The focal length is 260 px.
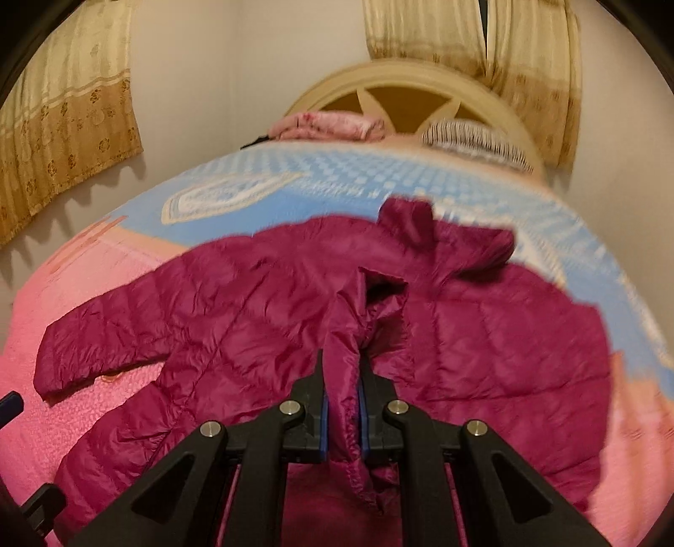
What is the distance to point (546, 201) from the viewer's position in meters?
0.671

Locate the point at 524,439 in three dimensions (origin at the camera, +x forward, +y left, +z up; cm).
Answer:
(13.6, -14.3, -11.7)

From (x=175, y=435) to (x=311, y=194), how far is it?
1.626 feet

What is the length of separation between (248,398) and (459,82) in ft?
5.846

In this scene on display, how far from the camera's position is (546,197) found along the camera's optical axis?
72.0 cm

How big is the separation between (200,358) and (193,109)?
2.095 m

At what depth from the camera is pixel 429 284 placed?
0.284 meters

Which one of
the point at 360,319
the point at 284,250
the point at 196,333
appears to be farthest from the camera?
the point at 284,250

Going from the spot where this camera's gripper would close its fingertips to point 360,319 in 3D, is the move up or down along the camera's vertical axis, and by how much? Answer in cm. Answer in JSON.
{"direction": "up", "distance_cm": 2.3}

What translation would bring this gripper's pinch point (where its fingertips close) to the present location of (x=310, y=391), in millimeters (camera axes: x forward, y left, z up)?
(-38, 12, -2)

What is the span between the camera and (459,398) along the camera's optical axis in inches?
6.72

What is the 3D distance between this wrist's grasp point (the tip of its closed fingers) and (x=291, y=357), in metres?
0.067

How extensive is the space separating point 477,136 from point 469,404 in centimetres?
140.5

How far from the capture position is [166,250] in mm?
355

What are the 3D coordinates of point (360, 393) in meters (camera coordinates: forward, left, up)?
(0.094, -0.008, -0.040)

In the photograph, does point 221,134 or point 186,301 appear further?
point 221,134

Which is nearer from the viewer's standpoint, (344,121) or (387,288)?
(387,288)

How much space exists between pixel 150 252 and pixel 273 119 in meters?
1.835

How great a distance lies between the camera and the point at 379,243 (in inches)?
12.38

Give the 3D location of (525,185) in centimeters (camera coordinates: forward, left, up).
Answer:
(80.1, -76.3, 42.7)

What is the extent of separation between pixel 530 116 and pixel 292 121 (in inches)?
56.96

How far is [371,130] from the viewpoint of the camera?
1.138m

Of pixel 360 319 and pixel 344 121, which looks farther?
pixel 344 121

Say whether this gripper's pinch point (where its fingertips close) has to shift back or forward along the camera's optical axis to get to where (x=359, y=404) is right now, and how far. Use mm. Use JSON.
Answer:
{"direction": "back", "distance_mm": 39}

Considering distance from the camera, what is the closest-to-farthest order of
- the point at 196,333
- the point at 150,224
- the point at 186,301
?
the point at 196,333, the point at 186,301, the point at 150,224

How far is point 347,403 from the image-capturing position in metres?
0.090

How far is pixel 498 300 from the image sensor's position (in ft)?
0.833
